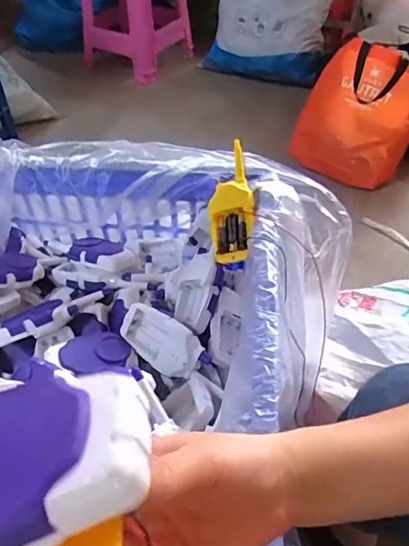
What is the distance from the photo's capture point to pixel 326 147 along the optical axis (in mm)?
1276

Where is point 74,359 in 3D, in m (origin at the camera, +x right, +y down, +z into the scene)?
(-0.158, 0.104, 0.570)

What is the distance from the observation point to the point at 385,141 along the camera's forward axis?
1.258 metres

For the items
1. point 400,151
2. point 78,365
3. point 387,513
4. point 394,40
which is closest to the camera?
point 387,513

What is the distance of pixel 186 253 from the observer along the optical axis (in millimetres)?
764

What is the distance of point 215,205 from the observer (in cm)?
63.1

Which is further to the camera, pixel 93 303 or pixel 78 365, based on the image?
pixel 93 303

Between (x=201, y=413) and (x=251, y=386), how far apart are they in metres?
0.110

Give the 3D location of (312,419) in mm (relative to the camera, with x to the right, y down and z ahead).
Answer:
(160, 219, 730)

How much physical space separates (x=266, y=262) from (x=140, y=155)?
290 millimetres

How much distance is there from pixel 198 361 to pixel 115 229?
282mm

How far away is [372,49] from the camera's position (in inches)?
44.88

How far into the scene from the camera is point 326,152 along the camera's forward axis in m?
1.283

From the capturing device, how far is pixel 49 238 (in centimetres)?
77.9

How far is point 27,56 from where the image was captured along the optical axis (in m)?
2.040

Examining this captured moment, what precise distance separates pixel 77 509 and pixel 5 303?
0.550 m

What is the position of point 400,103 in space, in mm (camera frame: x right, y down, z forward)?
(496, -433, 1224)

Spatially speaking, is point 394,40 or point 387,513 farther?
point 394,40

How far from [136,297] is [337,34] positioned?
1.589 metres

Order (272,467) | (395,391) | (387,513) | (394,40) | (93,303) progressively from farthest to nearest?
(394,40)
(93,303)
(395,391)
(387,513)
(272,467)

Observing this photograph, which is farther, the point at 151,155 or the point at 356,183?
the point at 356,183

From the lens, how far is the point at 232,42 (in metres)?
1.669

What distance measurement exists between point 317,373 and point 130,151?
43.2 centimetres
